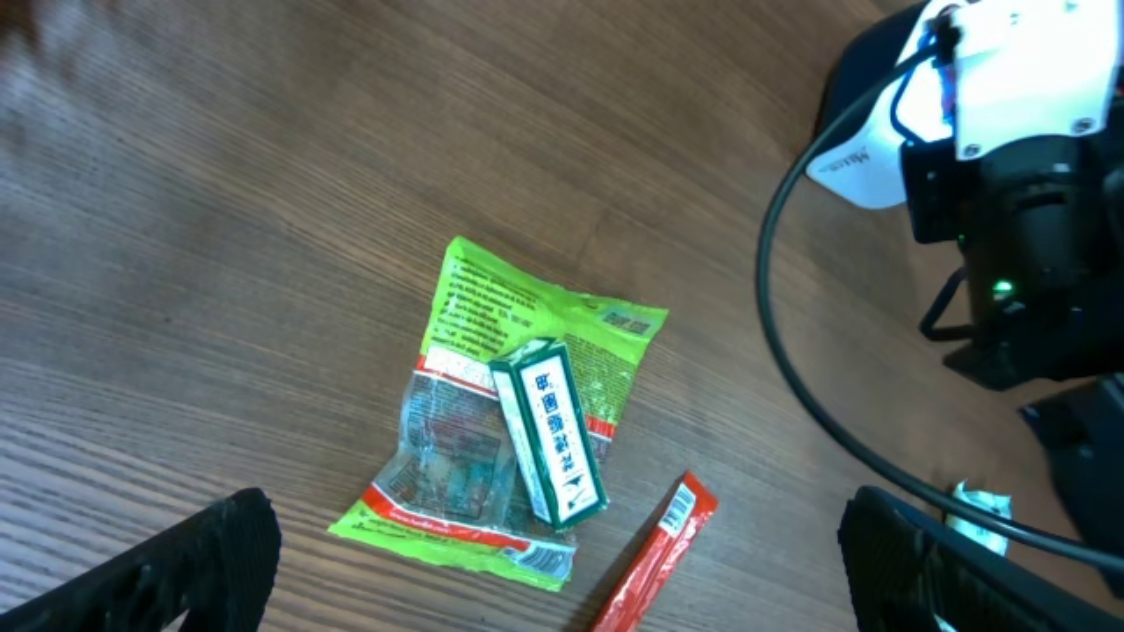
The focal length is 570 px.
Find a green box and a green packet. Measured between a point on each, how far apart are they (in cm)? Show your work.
Green box: at (533, 374), depth ≈ 28.4 cm
Green packet: at (443, 511), depth ≈ 28.2 cm
Difference across the image ≈ 8.1 cm
Depth difference = 28.4 - 28.2 = 0.2 cm
Total distance = √(difference across the image² + depth difference²) = √(8.1² + 0.2²) = 8.1 cm
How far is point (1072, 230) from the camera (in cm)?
22.3
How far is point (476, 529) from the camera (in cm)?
29.1
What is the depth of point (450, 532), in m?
0.29
